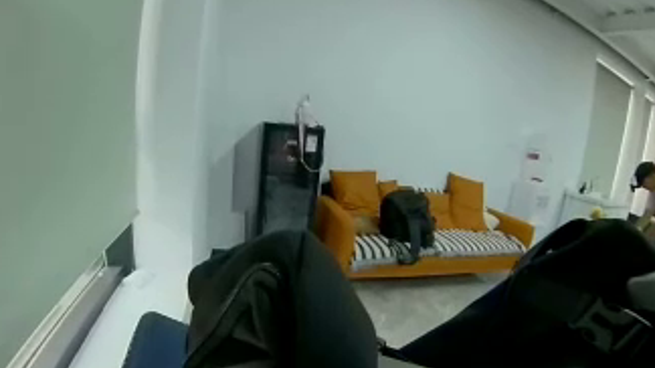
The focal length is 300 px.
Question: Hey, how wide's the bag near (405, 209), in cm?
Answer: Maybe 33.4 centimetres.

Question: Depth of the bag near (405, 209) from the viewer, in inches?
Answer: Estimated at 72.1 inches.

